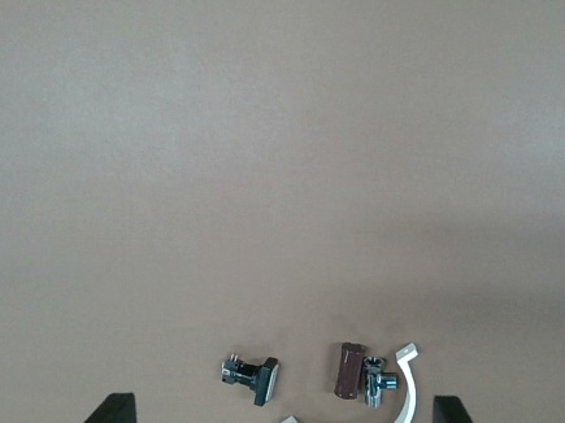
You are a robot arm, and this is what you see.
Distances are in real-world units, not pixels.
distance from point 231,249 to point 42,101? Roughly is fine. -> The estimated distance from point 42,101 to point 231,249 is 27 centimeters.
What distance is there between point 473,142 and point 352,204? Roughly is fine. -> The actual distance between point 473,142 and point 352,204 is close to 16 centimeters.
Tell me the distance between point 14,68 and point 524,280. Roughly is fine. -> The 3D distance between point 14,68 and point 524,280 comes to 64 centimeters.
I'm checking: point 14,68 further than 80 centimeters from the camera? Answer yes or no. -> No.
